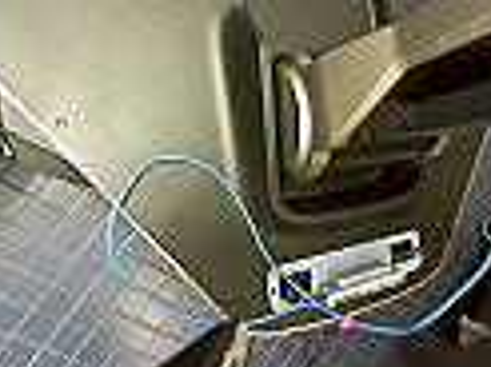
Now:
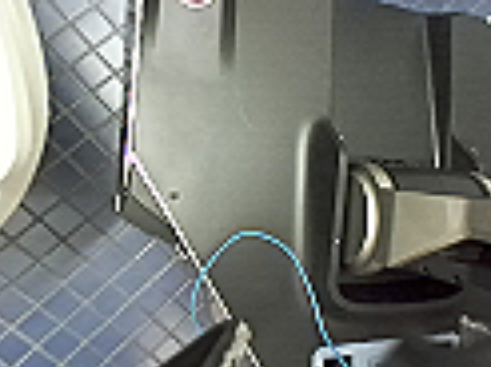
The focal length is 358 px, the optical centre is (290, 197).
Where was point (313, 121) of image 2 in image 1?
[223, 12]
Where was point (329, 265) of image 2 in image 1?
[266, 178]
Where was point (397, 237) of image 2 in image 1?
[331, 129]
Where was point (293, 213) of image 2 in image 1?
[217, 126]
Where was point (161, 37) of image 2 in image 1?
out of view
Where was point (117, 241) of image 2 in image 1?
[41, 198]
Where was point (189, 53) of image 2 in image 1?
out of view
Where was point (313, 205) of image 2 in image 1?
[239, 113]
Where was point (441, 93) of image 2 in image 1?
out of view
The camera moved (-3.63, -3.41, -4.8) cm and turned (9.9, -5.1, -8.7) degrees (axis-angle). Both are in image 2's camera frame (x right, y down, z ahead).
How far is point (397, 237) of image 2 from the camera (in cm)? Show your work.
In image 1: (331, 129)
Lens distortion: small
Without the rotation = (331, 129) rotated by (-9.9, 5.1, 8.7) degrees = (368, 200)
Disparity in y = 200 − 237 = -37 px
Pixels from centre = 200 − 197 = 3 px
Depth = (focal length × move down − pixels from centre × move ahead) ÷ disparity = (358 × (-3.41) − 3 × (-4.8)) ÷ (-37) = (-1220.78 − (-14.4)) ÷ (-37) = -1206.38 ÷ (-37) = 32.6 cm
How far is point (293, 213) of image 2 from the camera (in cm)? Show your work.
In image 1: (217, 126)
Lens distortion: small
Without the rotation = (217, 126) rotated by (-9.9, 5.1, 8.7) degrees = (257, 182)
Disparity in x = 257 − 293 = -36 px
Pixels from centre = 257 − 290 = -33 px
Depth = (focal length × move right − pixels from centre × move ahead) ÷ disparity = (358 × (-3.63) − (-33) × (-4.8)) ÷ (-36) = (-1299.54 − 158.4) ÷ (-36) = -1457.94 ÷ (-36) = 40.5 cm
